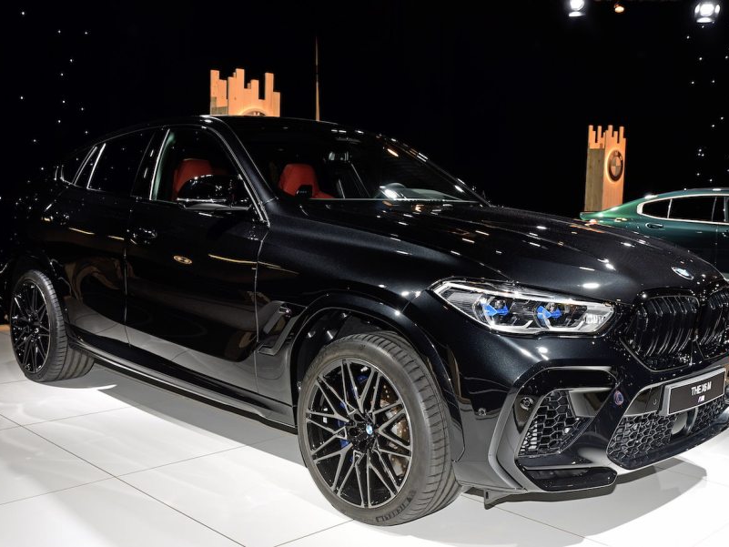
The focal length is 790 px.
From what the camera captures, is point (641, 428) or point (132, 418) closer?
point (641, 428)

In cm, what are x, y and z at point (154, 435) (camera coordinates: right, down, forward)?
(-97, 75, 362)

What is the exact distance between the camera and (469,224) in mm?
2834

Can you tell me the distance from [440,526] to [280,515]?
0.56m

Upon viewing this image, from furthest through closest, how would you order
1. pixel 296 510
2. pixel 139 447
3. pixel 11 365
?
1. pixel 11 365
2. pixel 139 447
3. pixel 296 510

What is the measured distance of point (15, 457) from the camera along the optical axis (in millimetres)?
3312

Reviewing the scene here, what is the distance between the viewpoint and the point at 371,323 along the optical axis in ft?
8.65

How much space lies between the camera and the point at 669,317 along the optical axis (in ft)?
8.21

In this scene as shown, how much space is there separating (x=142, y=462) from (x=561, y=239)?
1.93m

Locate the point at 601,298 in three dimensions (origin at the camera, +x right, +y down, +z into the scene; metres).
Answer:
(0.71, 0.07, 2.36)

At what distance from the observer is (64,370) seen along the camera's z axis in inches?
172

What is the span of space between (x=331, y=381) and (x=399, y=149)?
1549mm

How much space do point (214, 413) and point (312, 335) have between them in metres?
1.41

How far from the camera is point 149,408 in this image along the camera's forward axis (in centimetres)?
405

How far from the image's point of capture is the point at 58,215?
4.12 m

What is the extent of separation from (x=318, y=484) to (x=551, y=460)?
91 centimetres

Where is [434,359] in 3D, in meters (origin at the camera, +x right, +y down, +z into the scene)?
(0.21, 0.26, 2.37)

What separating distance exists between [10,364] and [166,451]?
2.09 m

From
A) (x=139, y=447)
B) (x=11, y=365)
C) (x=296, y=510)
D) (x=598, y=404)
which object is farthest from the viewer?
(x=11, y=365)

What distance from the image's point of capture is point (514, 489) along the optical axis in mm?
2319

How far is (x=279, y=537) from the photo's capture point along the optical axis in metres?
2.60

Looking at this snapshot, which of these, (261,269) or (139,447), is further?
(139,447)

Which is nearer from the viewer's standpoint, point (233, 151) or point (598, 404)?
point (598, 404)
